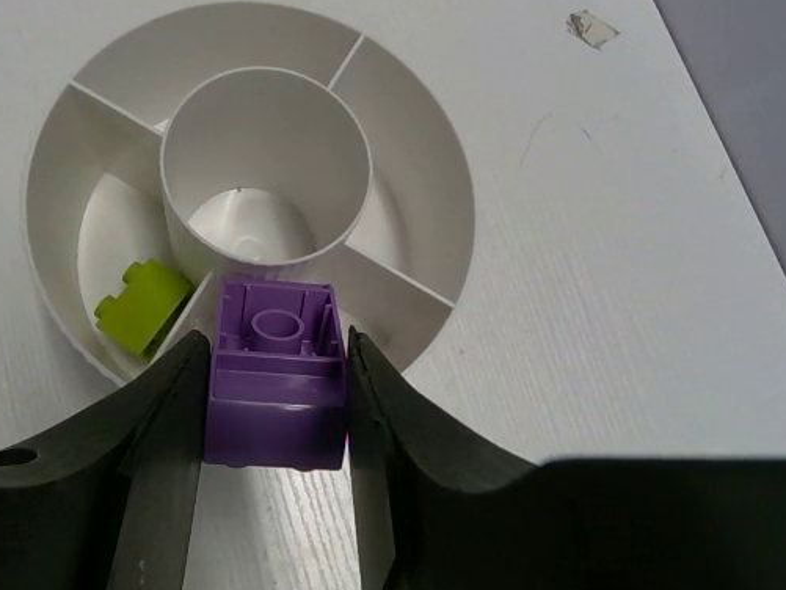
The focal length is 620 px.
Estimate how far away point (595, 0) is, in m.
0.364
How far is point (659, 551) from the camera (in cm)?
3.1
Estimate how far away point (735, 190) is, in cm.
34.5
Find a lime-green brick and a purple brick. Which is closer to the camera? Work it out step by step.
Lime-green brick: pixel (132, 319), depth ≈ 21.8 cm
Purple brick: pixel (278, 369), depth ≈ 14.0 cm
Depths: 14.0 < 21.8
Closer to the camera: purple brick
